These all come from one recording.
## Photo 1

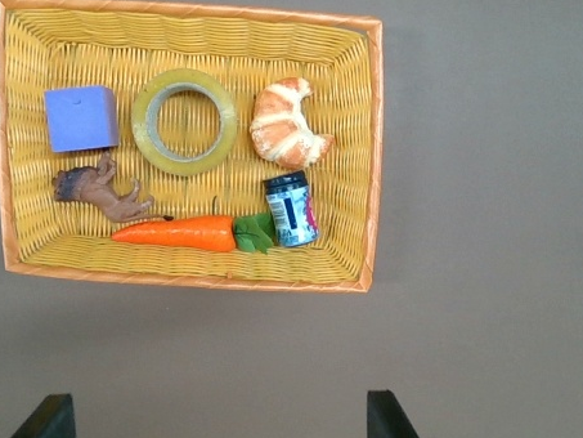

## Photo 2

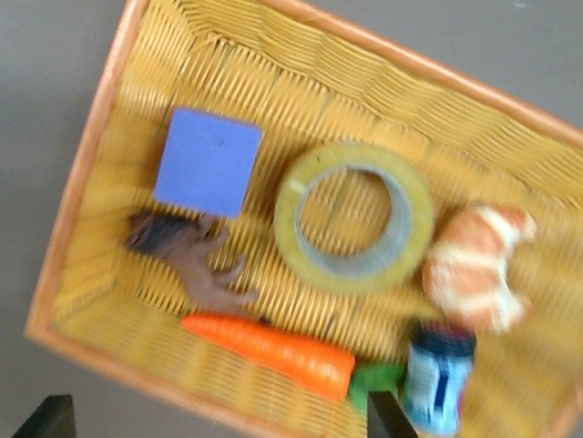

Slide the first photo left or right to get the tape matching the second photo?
Right
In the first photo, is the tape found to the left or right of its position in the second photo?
Left
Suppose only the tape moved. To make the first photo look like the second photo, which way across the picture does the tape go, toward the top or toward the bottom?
Toward the bottom
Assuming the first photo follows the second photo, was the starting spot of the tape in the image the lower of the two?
Yes
